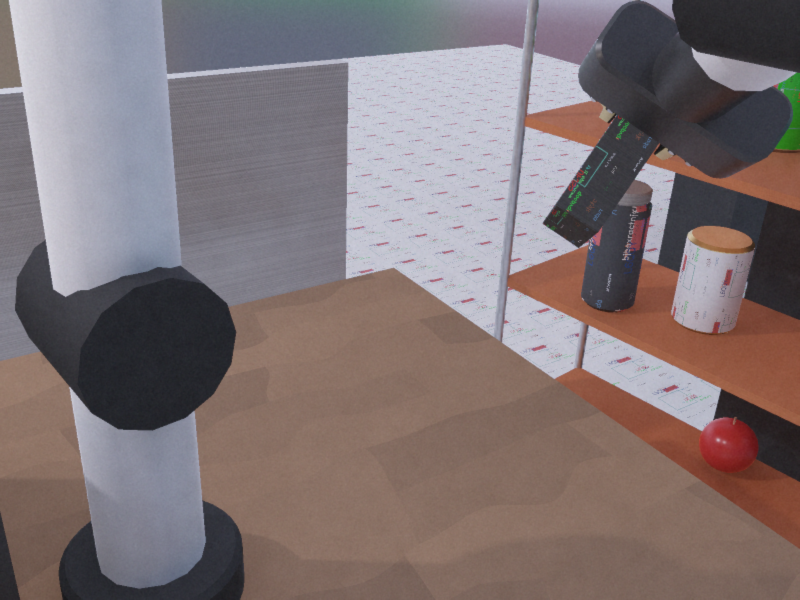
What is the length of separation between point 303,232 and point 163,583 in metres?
0.594

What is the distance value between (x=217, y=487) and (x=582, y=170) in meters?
0.353

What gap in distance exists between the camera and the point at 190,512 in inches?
18.82

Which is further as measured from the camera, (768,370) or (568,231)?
(768,370)

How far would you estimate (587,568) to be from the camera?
55.4 centimetres

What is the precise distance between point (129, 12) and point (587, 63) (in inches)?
12.14

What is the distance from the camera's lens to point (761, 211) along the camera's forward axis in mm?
2548

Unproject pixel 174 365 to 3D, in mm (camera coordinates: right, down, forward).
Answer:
(-110, 32, 412)

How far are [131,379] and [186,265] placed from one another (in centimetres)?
57.2

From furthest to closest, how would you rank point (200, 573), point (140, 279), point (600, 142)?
point (600, 142) > point (200, 573) > point (140, 279)

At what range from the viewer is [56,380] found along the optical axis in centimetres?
72.5

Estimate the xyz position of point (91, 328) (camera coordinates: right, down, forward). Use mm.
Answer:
(-137, 13, 377)

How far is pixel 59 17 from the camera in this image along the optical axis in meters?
0.338

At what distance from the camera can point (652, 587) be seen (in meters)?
0.541

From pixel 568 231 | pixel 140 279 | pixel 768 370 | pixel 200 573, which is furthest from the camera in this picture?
pixel 768 370

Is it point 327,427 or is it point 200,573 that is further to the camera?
point 327,427

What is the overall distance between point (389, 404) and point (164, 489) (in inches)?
11.16

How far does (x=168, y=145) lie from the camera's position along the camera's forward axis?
391 mm

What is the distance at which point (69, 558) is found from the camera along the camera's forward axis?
496 mm

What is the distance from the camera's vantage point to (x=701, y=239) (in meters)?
0.961

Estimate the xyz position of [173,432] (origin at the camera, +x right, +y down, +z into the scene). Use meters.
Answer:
(-0.119, 0.069, 0.445)

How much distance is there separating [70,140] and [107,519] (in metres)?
0.211

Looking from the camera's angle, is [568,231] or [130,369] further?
[568,231]
